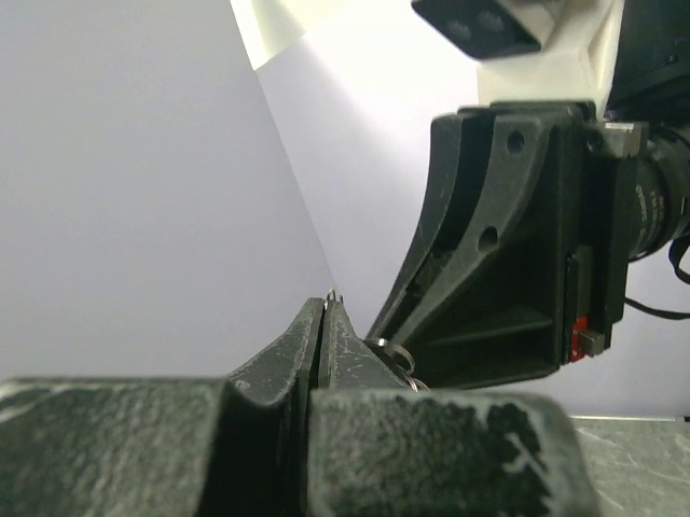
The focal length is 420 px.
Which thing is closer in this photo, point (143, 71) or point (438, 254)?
point (438, 254)

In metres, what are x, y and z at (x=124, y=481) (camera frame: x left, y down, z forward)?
(0.016, 0.016, 0.030)

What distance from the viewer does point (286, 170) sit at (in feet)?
3.286

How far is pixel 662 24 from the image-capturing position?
17.4 centimetres

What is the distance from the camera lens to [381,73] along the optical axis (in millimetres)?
817

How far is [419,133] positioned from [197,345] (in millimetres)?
577

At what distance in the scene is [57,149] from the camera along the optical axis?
26.06 inches

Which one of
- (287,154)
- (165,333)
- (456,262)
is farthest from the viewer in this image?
(287,154)

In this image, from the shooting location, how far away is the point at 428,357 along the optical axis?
16.1 centimetres

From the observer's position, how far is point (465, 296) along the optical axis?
0.158 m

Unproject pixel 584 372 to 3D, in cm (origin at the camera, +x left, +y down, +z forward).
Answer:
(-43.3, 19.9, 75.1)

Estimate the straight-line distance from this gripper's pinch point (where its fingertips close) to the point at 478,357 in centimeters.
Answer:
6.0

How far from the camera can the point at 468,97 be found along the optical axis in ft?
2.402

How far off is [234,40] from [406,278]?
38.02 inches

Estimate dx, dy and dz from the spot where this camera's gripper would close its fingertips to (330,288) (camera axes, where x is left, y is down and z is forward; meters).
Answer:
(0.034, 0.047, 0.895)

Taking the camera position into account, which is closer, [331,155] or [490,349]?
[490,349]

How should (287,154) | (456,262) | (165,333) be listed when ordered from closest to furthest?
(456,262) < (165,333) < (287,154)

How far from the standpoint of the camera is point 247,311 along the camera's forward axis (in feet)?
2.847

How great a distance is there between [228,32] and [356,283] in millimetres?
640

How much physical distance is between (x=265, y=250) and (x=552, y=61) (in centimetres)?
81.4

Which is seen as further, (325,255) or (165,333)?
(325,255)

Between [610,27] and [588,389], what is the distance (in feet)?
2.543

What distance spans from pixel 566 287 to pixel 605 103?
2.55 inches

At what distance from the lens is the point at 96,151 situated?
2.314ft

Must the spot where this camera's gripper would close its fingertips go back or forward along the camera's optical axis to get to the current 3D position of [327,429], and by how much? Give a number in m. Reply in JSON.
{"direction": "back", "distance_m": 0.117}

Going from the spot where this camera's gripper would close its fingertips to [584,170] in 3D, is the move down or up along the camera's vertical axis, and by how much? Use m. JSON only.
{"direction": "up", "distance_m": 0.050}

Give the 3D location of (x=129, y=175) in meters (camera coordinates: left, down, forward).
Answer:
(0.377, -0.153, 0.740)
